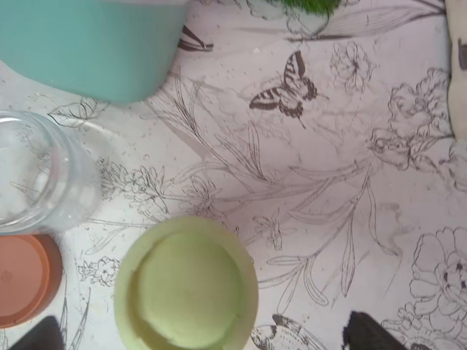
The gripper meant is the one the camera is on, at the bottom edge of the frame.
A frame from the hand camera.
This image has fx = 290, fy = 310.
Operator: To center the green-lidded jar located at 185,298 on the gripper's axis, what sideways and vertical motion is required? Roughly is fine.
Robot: left 11 mm, down 46 mm
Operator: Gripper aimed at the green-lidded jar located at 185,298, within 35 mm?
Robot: no
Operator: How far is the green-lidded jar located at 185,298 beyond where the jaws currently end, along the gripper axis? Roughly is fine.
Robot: 52 mm
